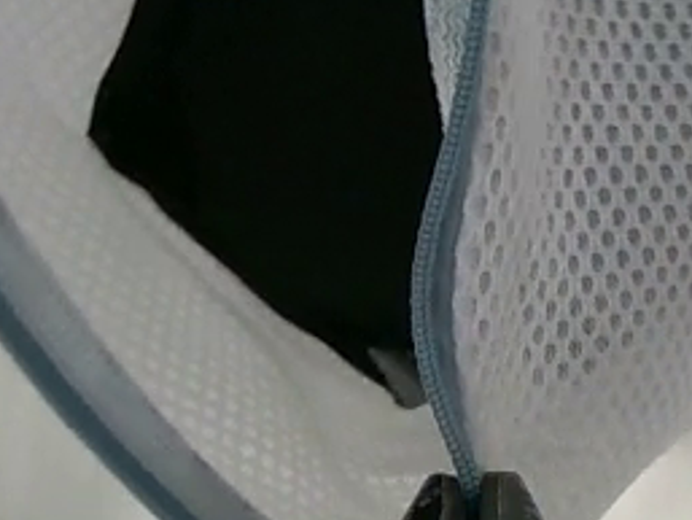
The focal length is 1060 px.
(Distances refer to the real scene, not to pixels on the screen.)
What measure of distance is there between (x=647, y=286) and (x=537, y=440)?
1.17 inches

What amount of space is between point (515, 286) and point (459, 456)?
25 millimetres

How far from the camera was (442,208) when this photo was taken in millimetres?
139

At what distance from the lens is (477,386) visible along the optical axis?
0.140m

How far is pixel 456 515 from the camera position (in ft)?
0.400

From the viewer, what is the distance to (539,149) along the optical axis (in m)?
0.149

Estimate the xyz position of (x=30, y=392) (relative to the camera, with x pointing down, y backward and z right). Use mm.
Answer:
(62, -511, -144)

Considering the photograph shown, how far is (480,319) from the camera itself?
0.458 ft

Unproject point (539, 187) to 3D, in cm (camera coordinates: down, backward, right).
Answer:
(-1.0, -14.8, 2.7)

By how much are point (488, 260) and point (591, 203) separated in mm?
22

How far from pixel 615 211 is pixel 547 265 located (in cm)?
1.6

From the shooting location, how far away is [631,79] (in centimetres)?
16.0

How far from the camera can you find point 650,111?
0.161m

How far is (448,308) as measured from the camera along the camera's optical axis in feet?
0.448

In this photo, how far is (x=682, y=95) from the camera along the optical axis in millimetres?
165

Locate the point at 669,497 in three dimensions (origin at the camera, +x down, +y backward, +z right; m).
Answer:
(0.059, -0.252, 0.080)
